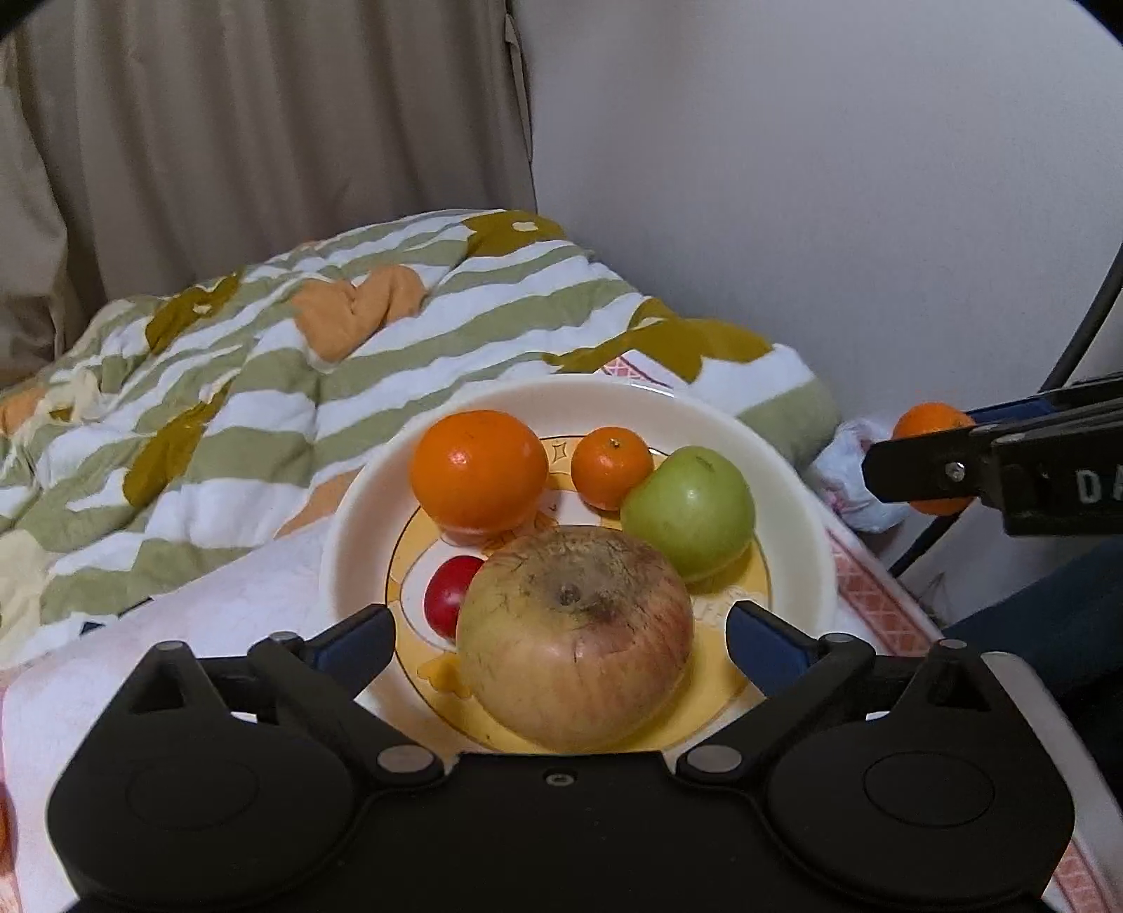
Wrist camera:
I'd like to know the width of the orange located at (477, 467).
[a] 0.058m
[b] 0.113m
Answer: [a] 0.058m
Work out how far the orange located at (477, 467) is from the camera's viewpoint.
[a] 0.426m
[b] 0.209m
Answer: [b] 0.209m
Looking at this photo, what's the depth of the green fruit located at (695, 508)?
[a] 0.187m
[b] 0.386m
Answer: [a] 0.187m
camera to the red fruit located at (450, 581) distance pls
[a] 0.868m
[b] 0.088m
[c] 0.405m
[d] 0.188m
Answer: [d] 0.188m
